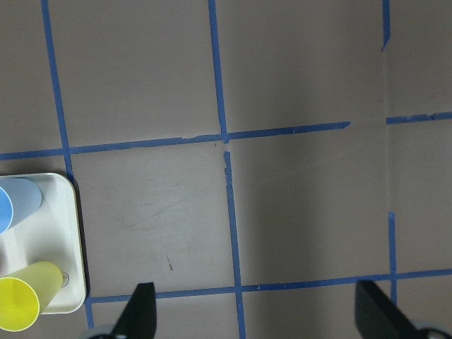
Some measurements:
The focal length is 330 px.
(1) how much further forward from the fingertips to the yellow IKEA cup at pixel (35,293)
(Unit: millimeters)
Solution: 262
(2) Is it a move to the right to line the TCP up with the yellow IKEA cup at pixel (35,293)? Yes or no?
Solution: no
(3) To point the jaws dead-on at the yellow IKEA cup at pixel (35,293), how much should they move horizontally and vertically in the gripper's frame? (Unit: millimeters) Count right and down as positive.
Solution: -272, 138
